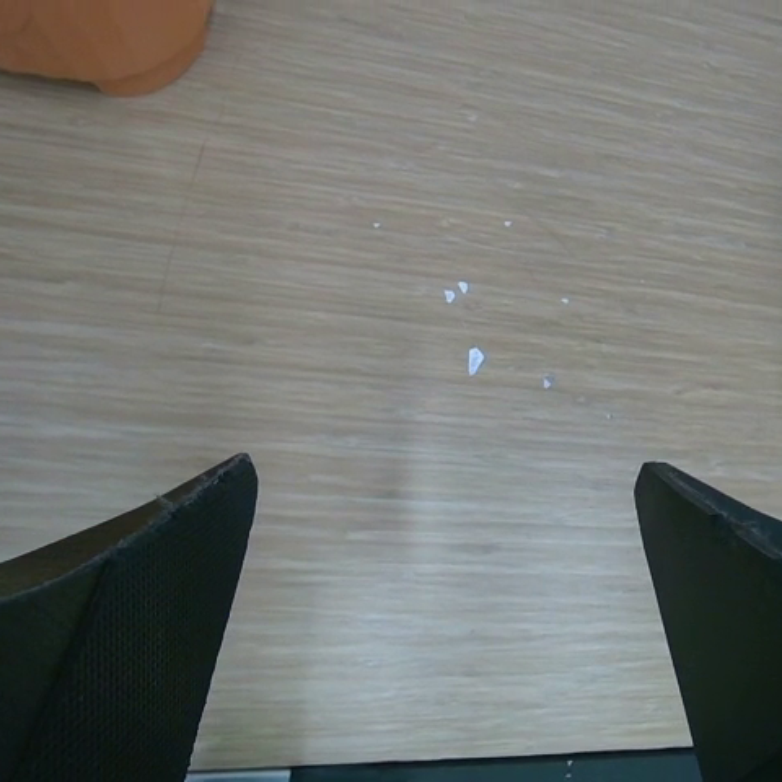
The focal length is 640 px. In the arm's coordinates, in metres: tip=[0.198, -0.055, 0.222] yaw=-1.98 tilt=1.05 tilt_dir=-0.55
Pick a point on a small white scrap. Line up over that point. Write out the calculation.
Small white scrap: pixel (476, 357)
Going straight down, the gripper lands at: (366, 487)
Gap right in the picture ≈ 0.063 m
Gap up in the picture ≈ 0.076 m
Picture right, in the arm's axes = (cos(yaw), sin(yaw)) = (cos(-1.98), sin(-1.98)) = (-0.398, -0.917)
Picture up, in the arm's axes = (-sin(yaw), cos(yaw)) = (0.917, -0.398)
Move = gap right · picture right + gap up · picture up = 0.063 · (-0.398, -0.917) + 0.076 · (0.917, -0.398) = (0.045, -0.088) m
New position = tip + move = (0.198, -0.055) + (0.045, -0.088) = (0.243, -0.143) m
Length of the move = √(0.045² + (-0.088)²) = 0.099 m
Lined up already (within 0.02 m)? 0.099 ≥ 0.02, so no
